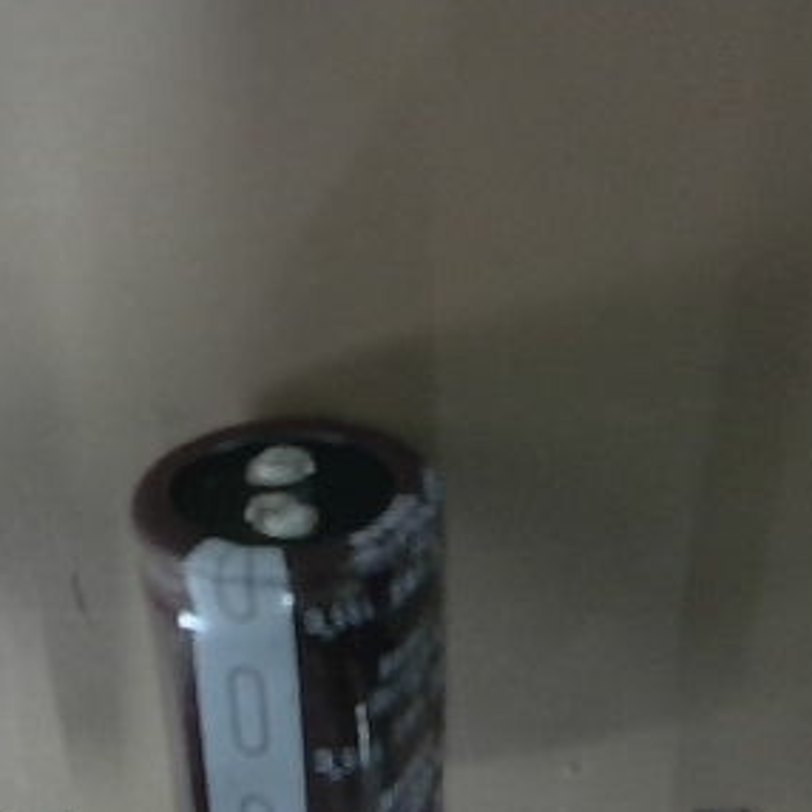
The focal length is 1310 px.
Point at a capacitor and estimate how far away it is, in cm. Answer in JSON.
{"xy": [285, 532], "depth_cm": 12.3}
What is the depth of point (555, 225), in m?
0.13
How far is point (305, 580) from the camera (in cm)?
11.8
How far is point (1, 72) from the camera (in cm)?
12.9
